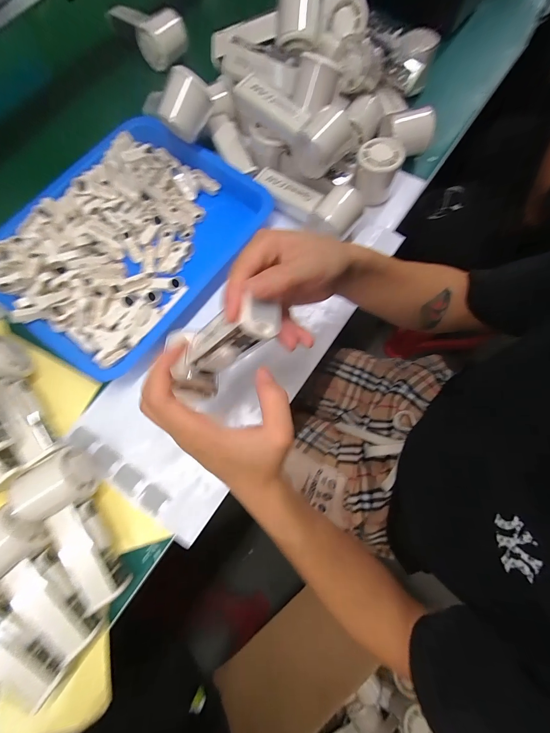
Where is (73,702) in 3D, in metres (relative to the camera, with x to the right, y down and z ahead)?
(-0.196, 0.327, 0.288)

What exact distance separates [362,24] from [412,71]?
0.092m

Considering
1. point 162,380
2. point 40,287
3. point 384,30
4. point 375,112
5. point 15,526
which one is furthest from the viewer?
point 384,30

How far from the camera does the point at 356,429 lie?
49.4cm

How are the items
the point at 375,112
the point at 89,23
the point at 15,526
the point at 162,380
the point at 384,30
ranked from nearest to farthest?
1. the point at 162,380
2. the point at 15,526
3. the point at 375,112
4. the point at 384,30
5. the point at 89,23

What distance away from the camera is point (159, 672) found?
619 mm

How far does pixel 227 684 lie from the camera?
56.3 centimetres

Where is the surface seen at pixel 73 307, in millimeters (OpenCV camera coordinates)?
(-248, -73, 365)

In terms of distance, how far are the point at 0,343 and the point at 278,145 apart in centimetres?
42.1

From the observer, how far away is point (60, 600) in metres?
0.282

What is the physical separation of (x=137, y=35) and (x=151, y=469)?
67.5cm

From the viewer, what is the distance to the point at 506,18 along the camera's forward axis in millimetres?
554

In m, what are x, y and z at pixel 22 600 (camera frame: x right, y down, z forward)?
(-0.253, 0.233, 0.296)

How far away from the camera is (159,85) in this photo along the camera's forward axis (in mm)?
524

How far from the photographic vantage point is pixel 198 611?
753mm

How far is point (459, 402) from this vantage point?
0.550 m

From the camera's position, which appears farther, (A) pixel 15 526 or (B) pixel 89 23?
(B) pixel 89 23

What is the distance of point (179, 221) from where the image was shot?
1.331 feet

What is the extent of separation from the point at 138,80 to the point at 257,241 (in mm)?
555

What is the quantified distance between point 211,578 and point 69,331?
792 mm

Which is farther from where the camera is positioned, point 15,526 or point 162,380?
point 15,526

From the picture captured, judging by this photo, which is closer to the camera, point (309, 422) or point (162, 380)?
point (162, 380)
